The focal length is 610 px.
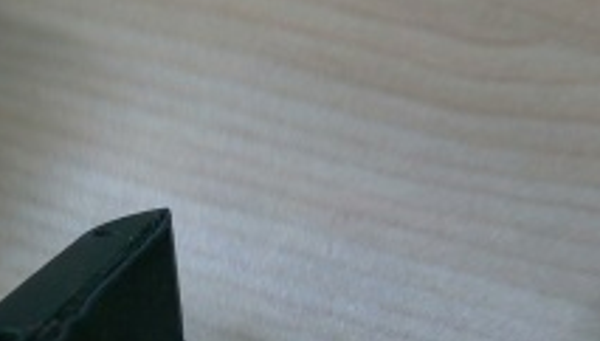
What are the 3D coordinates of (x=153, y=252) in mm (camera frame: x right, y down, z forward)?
(-19, 11, 84)

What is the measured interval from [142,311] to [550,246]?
0.07 m

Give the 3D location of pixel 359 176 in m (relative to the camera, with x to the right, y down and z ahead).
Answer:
(0.012, 0.001, 0.125)

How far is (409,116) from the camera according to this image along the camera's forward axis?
12.9cm

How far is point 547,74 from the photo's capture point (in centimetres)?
12.9

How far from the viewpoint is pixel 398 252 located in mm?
117

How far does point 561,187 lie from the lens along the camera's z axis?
11.7cm

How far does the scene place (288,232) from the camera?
12.2 cm

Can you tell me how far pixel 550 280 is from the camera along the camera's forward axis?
109 millimetres

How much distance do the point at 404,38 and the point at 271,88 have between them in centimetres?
3.2

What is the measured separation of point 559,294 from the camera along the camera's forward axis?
108mm

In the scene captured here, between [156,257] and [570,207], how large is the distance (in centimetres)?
7.8

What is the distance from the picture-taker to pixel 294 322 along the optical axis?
0.373ft

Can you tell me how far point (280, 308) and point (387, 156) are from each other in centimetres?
3.8

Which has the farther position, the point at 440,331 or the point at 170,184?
the point at 170,184

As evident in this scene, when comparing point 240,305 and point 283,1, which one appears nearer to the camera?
point 240,305

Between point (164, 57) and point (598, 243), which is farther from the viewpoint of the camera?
point (164, 57)

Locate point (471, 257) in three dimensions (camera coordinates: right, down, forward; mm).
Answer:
(33, 17, 114)

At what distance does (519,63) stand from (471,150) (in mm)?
25

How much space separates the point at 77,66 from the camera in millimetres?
149

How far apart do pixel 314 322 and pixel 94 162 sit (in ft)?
0.19
